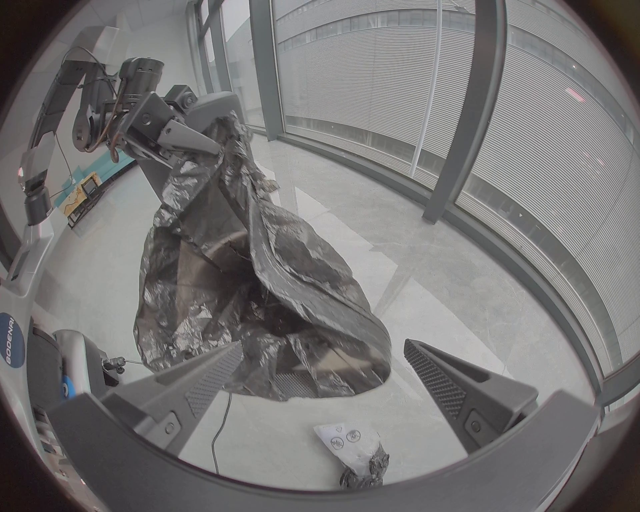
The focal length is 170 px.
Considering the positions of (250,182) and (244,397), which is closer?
(250,182)

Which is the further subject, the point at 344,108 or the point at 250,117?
the point at 250,117

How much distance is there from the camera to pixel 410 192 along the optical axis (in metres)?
0.695

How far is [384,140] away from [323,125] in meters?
0.482

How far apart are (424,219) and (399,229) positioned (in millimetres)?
143

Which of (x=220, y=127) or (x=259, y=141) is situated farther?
(x=259, y=141)

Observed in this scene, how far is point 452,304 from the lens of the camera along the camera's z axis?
15.86 inches

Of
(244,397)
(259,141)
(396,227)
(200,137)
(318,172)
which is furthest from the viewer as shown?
(259,141)

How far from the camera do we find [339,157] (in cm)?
93.2

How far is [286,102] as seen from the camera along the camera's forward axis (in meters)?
1.089

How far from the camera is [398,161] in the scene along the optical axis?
2.400 ft

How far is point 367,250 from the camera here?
0.535 metres

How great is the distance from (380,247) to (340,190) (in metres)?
0.369

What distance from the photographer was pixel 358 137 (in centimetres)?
82.5

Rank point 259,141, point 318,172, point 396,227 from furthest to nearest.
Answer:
point 259,141 → point 318,172 → point 396,227

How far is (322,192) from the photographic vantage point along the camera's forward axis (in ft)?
2.478

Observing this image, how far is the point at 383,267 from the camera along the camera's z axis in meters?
0.494

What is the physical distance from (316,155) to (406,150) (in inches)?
23.20

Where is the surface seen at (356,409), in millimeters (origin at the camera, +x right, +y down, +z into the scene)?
(78, 321, 286)

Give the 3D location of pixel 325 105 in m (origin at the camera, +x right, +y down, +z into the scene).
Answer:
(0.037, -0.926, 0.849)

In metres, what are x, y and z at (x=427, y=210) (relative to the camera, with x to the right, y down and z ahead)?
(0.429, -0.182, 0.603)

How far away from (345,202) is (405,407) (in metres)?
0.702

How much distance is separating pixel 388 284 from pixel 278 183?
71.4 centimetres
